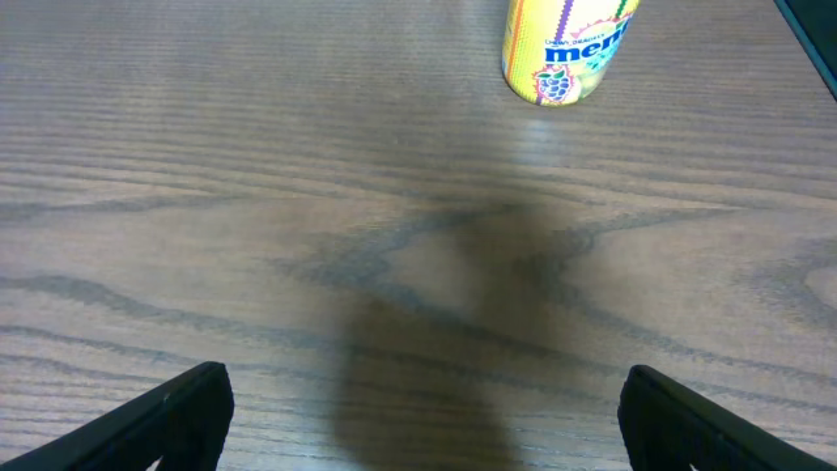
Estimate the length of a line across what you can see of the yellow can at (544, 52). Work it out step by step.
Real size ≈ 5.5 cm
Opposite edges: (502, 52), (615, 52)
Apparent size = 615 - 502 = 113 px
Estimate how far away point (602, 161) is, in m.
0.220
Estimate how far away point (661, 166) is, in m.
0.217
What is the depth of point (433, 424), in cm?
18.2
